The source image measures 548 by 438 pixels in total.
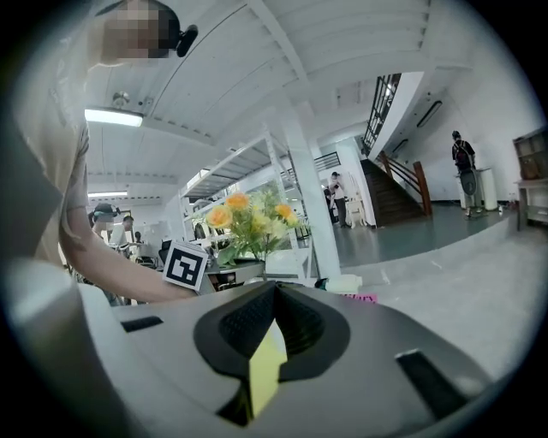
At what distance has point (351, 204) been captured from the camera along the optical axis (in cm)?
345.3

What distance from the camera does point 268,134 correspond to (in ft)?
3.57

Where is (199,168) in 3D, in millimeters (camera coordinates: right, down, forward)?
(-1760, -1124, 2756)

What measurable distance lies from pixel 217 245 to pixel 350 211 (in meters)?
3.68

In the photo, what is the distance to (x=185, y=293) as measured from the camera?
0.17 meters

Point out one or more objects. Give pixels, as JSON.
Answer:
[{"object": "person", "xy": [462, 162]}, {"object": "flowers", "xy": [249, 223]}]

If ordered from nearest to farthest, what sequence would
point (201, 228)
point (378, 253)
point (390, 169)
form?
point (378, 253), point (390, 169), point (201, 228)

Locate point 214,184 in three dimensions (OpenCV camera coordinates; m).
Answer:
(-0.961, -0.499, 1.972)

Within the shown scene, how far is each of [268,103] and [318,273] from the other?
7.936 ft

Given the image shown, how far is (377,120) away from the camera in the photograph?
133.55 inches

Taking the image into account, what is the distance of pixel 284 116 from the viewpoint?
1.46m

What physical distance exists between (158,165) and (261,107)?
268.4 centimetres

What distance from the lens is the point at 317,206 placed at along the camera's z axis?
138.7 centimetres

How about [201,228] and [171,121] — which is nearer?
[171,121]

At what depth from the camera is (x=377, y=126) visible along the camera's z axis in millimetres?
3662

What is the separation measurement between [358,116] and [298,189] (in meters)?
7.22

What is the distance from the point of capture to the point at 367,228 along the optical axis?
2849 millimetres

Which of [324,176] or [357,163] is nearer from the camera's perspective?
[357,163]
